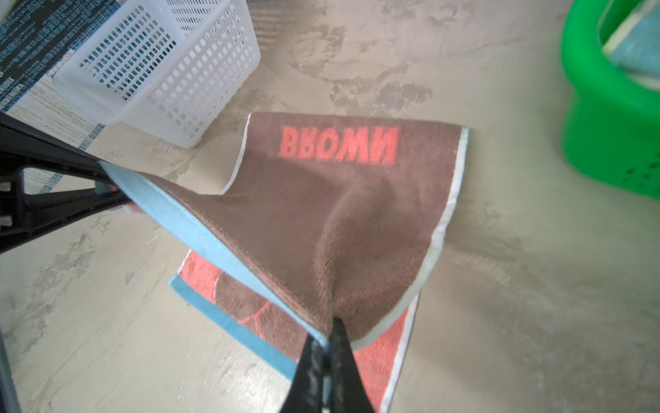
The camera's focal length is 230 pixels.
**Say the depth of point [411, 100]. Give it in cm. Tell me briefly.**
In camera coordinates, point [411, 100] has a depth of 26.5 centimetres.

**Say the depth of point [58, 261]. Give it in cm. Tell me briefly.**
In camera coordinates, point [58, 261] has a depth of 36.8 centimetres.

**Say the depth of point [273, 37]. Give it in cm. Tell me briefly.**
In camera coordinates, point [273, 37] has a depth of 42.2 centimetres.

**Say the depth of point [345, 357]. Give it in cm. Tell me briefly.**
In camera coordinates, point [345, 357] has a depth of 7.2 centimetres.

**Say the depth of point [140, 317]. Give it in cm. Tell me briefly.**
In camera coordinates, point [140, 317] has a depth of 27.0 centimetres.

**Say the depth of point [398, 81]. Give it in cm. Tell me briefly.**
In camera coordinates, point [398, 81] has a depth of 28.3 centimetres.

